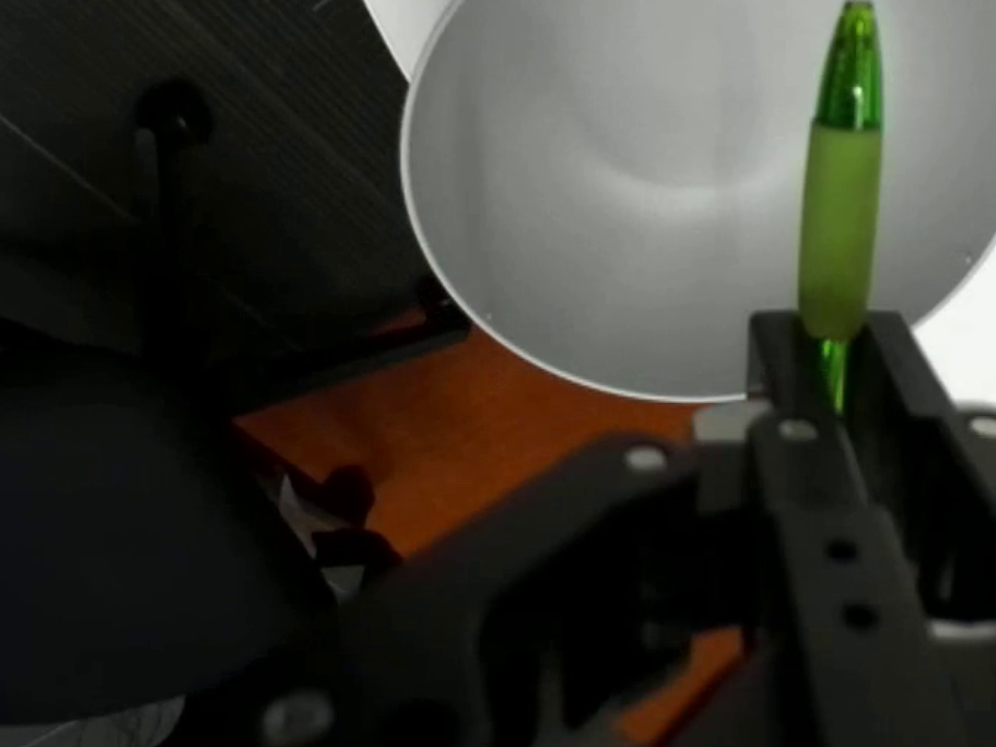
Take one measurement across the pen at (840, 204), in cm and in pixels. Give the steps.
True size ≈ 1.1 cm
Endpoints: (802, 202), (878, 207)
Size in pixels = √((878 − 802)² + (207 − 202)²) = 76 px
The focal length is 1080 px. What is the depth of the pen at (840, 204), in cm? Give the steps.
Depth = focal length × true size / size in pixels = 1080 × 1.1 / 76 = 15.6 cm
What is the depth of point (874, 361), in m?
0.155
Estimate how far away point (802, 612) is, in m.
0.088
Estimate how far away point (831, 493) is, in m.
0.111
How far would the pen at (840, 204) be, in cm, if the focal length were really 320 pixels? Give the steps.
Depth = focal length × true size / size in pixels = 320 × 1.1 / 76 = 4.6 cm
